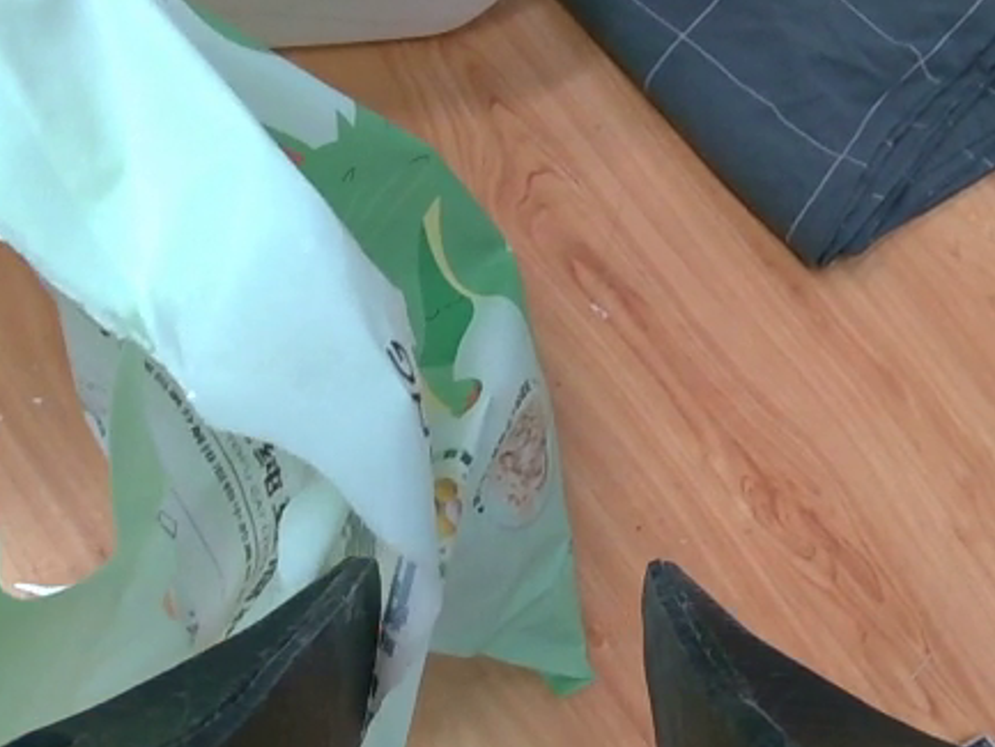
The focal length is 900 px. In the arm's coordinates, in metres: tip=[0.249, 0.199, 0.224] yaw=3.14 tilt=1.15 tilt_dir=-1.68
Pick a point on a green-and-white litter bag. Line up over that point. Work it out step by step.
Green-and-white litter bag: at (306, 368)
Spot straight below the gripper: (401, 659)
Gap right in the picture ≈ -0.034 m
Gap up in the picture ≈ 0.027 m
Picture right, in the arm's axes = (cos(yaw), sin(yaw)) = (cos(3.14), sin(3.14)) = (-1.000, 0.002)
Picture up, in the arm's axes = (-sin(yaw), cos(yaw)) = (-0.002, -1.000)
Move = gap right × picture right + gap up × picture up = -0.034 × (-1.000, 0.002) + 0.027 × (-0.002, -1.000) = (0.034, -0.027) m
Goal = tip + move = (0.249, 0.199) + (0.034, -0.027) = (0.283, 0.172) m
Length of the move = √(0.034² + (-0.027)²) = 0.043 m
Lined up before moving (within 0.02 m)? 0.043 ≥ 0.02, so no
